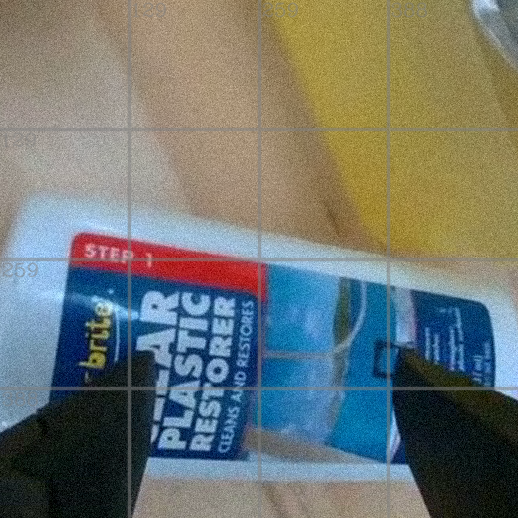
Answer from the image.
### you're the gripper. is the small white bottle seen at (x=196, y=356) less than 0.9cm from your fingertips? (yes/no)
no

